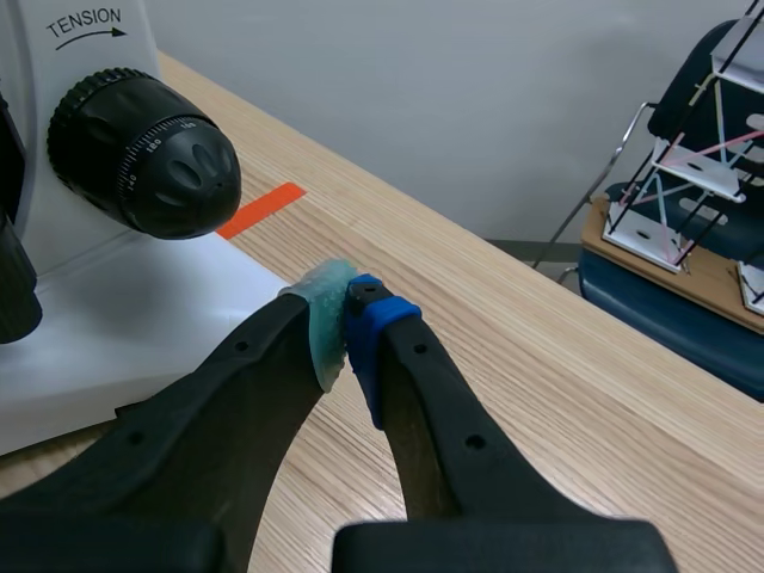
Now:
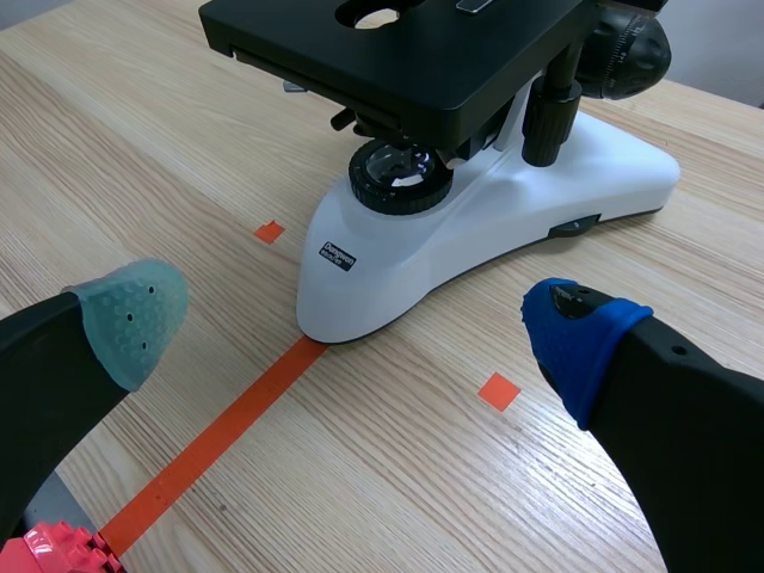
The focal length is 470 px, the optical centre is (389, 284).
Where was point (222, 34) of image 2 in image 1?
out of view
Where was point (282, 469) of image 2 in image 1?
out of view
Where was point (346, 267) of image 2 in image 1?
out of view
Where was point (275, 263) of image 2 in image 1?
out of view
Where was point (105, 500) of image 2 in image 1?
out of view
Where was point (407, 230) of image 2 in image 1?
out of view
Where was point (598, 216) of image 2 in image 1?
hidden
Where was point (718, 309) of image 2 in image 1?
hidden
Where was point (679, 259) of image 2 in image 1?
[319, 457]
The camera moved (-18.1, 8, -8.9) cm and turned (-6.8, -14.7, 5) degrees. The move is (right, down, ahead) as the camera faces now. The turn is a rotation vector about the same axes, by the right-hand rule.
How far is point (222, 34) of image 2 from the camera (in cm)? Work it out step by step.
Match in image 1: out of view, so can't triangulate
Depth: about 19.6 cm
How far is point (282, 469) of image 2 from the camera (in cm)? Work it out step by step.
Match in image 1: out of view, so can't triangulate
Depth: about 26.7 cm
